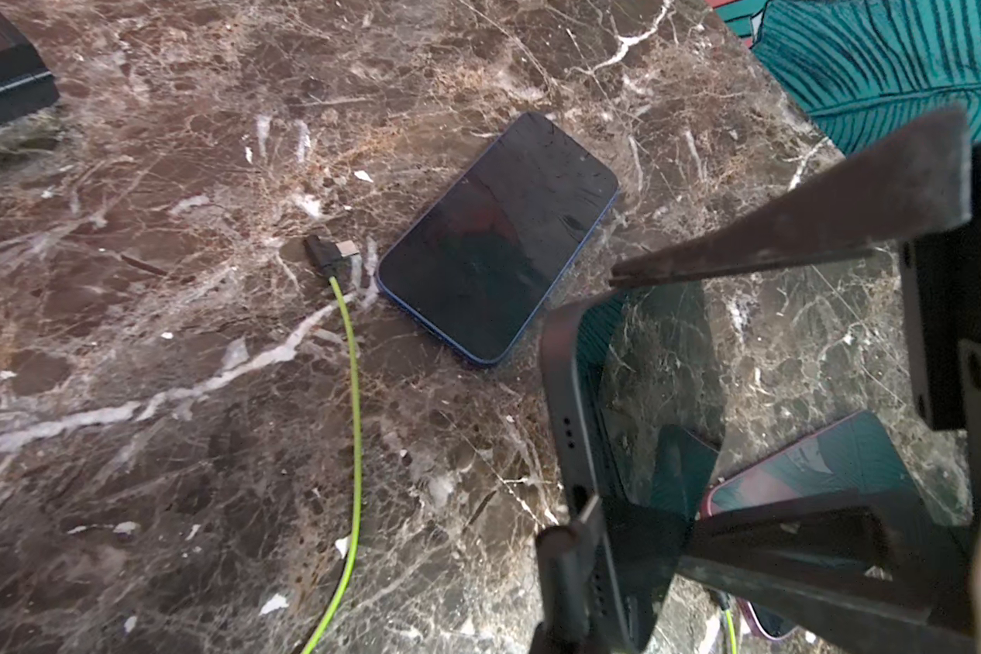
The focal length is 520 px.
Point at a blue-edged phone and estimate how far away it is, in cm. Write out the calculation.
Position in the image: (475, 266)
Endpoints: (447, 190), (556, 280)
Size in the image = sqrt((556 - 447)**2 + (280 - 190)**2) = 141 px
Real size ~ 7.0 cm
Distance from the camera = focal length * real size / size in the image = 520 * 7.0 / 141 = 25.8 cm
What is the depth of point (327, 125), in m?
0.265
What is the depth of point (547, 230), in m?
0.282
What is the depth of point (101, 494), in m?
0.177
